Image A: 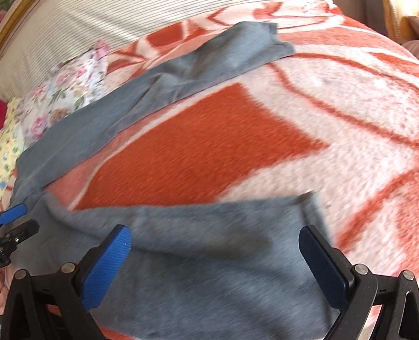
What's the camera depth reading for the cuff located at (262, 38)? 30.1cm
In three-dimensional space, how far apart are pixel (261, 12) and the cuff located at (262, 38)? 30.5cm
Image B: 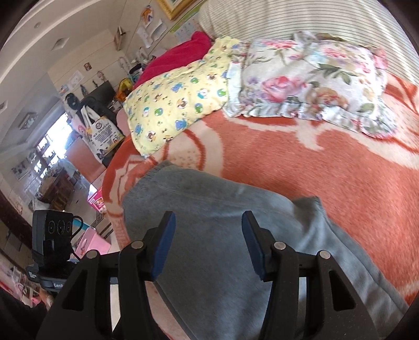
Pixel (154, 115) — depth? 42.0cm
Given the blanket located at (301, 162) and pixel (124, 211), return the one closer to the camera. The blanket located at (301, 162)
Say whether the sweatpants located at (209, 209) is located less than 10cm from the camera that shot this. No
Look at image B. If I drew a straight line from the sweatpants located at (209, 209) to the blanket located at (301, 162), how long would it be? 16.4cm
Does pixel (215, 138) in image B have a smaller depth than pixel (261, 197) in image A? No
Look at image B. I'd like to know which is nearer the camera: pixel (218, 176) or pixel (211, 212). Pixel (211, 212)
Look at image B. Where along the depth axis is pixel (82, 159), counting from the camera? 163.7cm
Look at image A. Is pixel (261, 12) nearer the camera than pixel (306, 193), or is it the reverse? Pixel (306, 193)
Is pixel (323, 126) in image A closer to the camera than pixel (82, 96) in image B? Yes
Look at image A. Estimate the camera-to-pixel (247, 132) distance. 22.0cm
